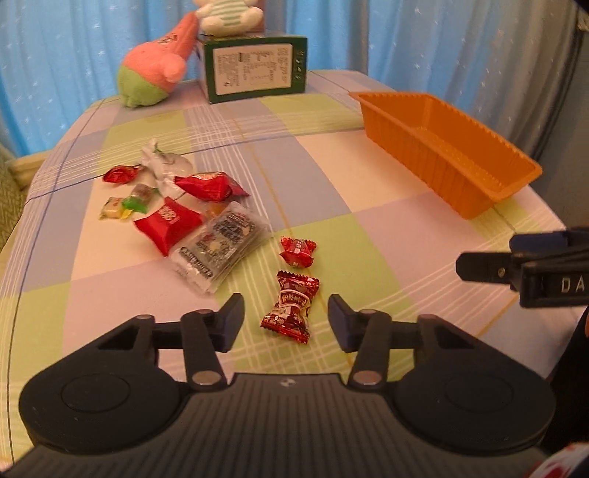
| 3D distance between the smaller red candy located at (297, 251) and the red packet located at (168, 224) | 11.3 centimeters |
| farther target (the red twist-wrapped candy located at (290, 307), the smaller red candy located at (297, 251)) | the smaller red candy |
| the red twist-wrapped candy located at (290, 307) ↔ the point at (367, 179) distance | 20.4 centimeters |
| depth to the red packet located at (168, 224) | 22.2 centimeters |
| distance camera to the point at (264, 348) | 18.1 centimeters |
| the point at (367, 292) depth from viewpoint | 21.7 centimeters |
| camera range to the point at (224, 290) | 21.1 centimeters |
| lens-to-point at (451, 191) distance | 28.4 centimeters |
